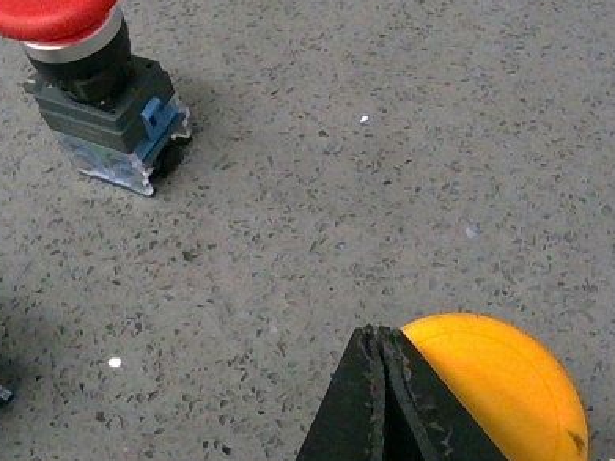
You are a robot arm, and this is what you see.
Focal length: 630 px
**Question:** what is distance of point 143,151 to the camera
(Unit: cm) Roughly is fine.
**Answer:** 21

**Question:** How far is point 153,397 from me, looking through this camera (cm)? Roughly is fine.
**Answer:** 18

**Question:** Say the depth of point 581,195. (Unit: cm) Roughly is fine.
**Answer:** 21

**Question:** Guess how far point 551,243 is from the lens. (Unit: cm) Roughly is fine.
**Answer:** 20

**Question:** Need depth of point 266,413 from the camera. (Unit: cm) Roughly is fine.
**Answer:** 18

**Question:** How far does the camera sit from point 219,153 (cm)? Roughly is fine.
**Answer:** 23

